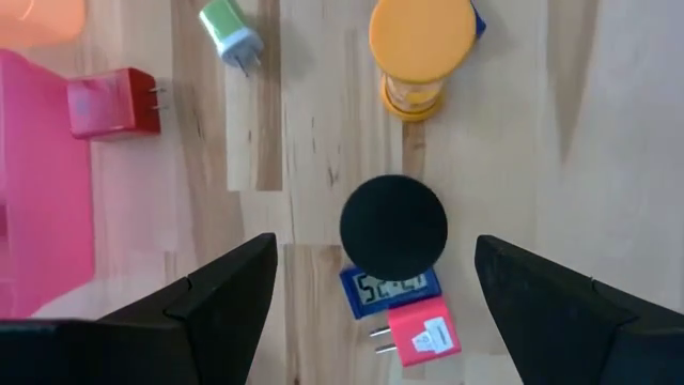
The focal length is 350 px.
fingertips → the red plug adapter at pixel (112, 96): 24.3 cm
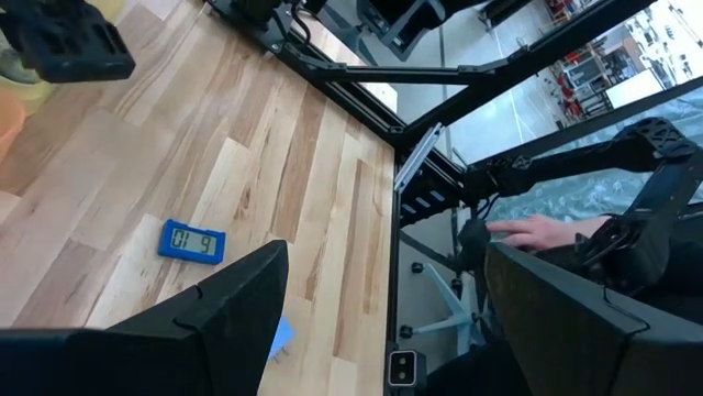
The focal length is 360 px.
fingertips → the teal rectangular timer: 31.4 cm
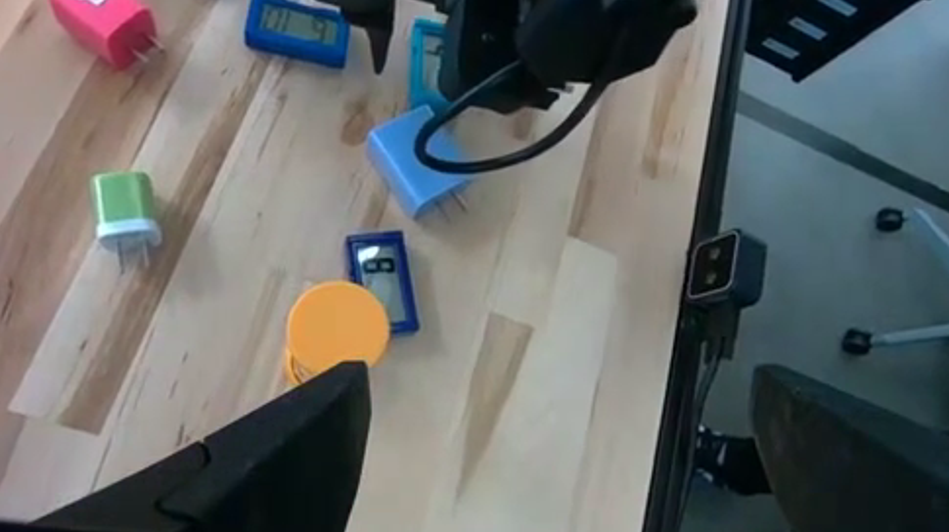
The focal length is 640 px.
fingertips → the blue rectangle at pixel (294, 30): 37.0 cm
